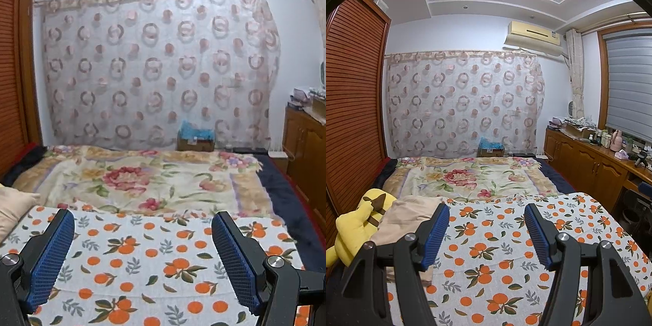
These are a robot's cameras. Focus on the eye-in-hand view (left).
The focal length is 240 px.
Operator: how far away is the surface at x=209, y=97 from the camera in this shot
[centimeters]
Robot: 209.0 cm
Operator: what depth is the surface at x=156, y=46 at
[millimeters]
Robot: 1949 mm
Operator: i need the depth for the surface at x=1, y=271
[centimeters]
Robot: 6.2 cm
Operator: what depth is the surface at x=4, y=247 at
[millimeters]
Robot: 358 mm
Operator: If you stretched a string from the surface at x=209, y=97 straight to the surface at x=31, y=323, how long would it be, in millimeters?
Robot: 2123 mm
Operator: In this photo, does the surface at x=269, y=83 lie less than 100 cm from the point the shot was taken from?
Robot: nope
